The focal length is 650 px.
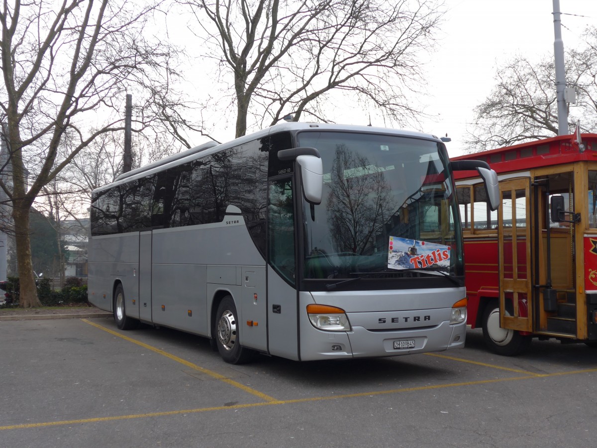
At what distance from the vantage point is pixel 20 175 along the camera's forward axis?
765 inches

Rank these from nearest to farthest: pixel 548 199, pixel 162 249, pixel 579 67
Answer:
pixel 548 199 → pixel 162 249 → pixel 579 67

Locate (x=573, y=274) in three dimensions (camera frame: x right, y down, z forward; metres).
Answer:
(4.02, 0.73, 9.44)

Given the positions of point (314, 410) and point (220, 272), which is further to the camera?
point (220, 272)

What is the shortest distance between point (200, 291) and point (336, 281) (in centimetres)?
365

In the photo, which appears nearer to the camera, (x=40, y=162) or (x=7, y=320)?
(x=7, y=320)

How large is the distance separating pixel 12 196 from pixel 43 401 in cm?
1492

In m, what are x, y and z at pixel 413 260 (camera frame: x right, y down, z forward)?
(1.46, 0.46, 8.17)

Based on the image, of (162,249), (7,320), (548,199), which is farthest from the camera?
(7,320)

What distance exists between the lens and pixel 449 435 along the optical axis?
5801mm

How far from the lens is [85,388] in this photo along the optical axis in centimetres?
806

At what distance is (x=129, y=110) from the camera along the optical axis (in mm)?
20172

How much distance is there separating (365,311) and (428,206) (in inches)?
65.5

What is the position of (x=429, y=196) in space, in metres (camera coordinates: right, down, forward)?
(1.71, -0.36, 8.45)

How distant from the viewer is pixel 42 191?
2166 cm

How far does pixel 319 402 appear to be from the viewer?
23.5 ft

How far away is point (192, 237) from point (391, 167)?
4.22 m

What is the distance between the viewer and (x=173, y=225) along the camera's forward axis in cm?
1197

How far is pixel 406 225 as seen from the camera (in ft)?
26.8

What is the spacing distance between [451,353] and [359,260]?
390 centimetres

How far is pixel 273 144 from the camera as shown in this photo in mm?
8664

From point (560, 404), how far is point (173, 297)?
23.4 feet

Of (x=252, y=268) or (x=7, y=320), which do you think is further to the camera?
(x=7, y=320)
